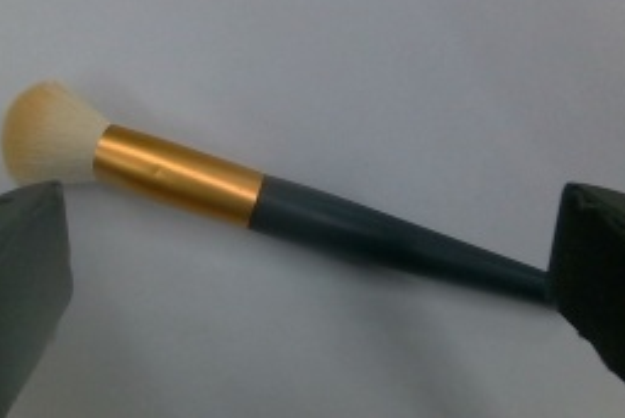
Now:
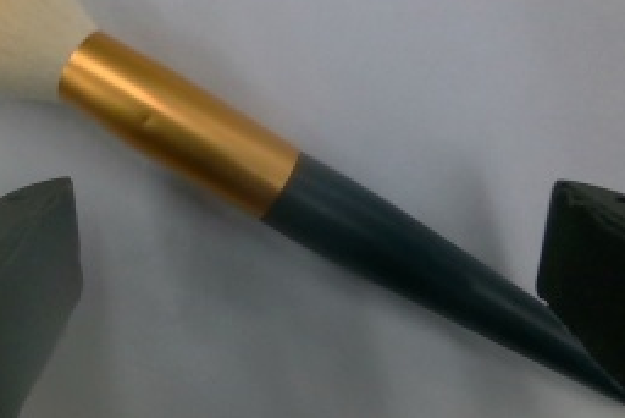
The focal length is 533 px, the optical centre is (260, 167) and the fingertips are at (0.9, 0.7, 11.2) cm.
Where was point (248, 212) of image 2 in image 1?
[237, 224]
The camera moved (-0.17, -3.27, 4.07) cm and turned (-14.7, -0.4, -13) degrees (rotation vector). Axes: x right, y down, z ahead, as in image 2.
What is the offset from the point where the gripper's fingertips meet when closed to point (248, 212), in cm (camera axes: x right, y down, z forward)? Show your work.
Same point in image 1: (237, 224)
Lens distortion: small
Corrected for the turn = (237, 224) rotated by (14.7, 0.4, 13) degrees = (244, 81)
Parallax in y = 81 - 212 = -131 px
Pixels from centre = 81 - 167 = -86 px
Depth = (focal length * move down - pixels from centre * move ahead) / parallax = (533 * (-3.27) - (-86) * 4.07) / (-131) = (-1742.91 - (-350.02)) / (-131) = -1392.89 / (-131) = 10.6 cm
Right of the camera = (x - centre x) * depth / focal length = (248 - 260) * 10.6 / 533 = -0.2 cm
Down from the camera = (y - centre y) * depth / focal length = (212 - 167) * 10.6 / 533 = 0.9 cm
From the fingertips = (right, down, depth) - fingertips = (-0.2, 0.9, 10.6) - (0.9, 0.7, 11.2) = (-1.1, 0.2, -0.6) cm
Would closing now pinch that exact spot? yes
